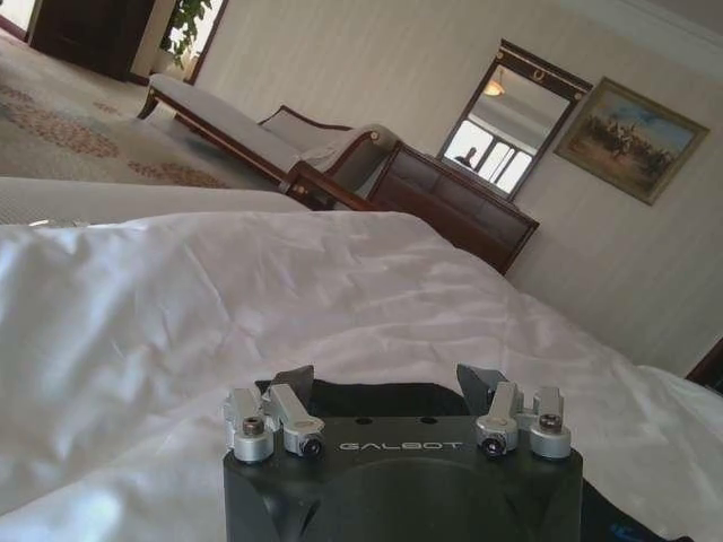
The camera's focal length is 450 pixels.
Give me the range from the camera to pixel 529,142. Give it in meters. A rough figure will do.
3.4
How far from pixel 529,142 is pixel 462,159? Give it in meters. A rough figure will do.
0.5
Are the camera and pixel 20,243 more than 0.65 m apart? (Y/N)
N.
Is pixel 462,159 less than 5 m from the camera? (Y/N)
Y.
